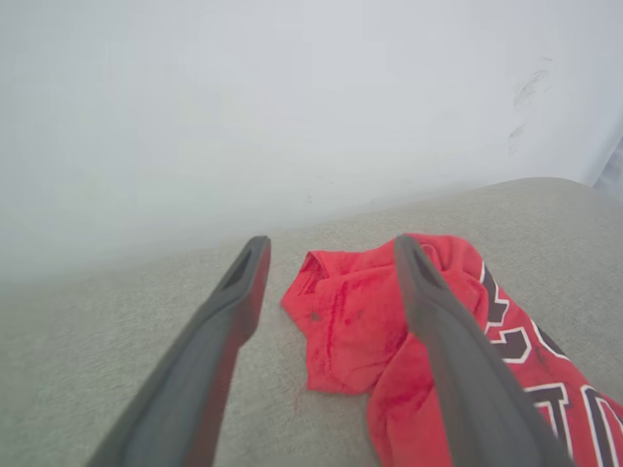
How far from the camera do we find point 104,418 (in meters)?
0.206

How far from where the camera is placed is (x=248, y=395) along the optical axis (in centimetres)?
21.6

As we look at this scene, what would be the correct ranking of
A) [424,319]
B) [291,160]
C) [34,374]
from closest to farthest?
[424,319]
[34,374]
[291,160]

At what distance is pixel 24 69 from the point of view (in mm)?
327

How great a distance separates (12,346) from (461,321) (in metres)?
0.323

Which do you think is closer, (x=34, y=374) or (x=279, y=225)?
(x=34, y=374)

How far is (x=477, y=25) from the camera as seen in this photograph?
0.449 meters

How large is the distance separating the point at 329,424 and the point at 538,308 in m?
0.218

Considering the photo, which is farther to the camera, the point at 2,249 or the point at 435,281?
the point at 2,249

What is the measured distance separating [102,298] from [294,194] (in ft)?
0.963

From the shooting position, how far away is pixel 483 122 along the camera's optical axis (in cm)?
55.9

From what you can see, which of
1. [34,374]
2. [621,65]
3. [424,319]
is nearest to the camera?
[424,319]

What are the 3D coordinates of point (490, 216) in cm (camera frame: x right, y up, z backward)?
(24.2, 2.3, -41.1)

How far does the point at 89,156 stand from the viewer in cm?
39.1

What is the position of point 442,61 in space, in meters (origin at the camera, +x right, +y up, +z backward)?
(0.203, 0.267, -0.466)

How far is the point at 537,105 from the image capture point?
0.578m

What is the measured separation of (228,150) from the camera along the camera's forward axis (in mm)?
440

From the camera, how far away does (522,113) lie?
577 mm

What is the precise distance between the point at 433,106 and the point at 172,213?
439mm

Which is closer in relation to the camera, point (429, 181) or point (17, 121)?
point (17, 121)

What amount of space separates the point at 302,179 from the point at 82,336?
0.335m

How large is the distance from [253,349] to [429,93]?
0.459 meters

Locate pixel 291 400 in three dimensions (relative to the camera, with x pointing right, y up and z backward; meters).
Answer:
(-0.013, -0.110, -0.213)
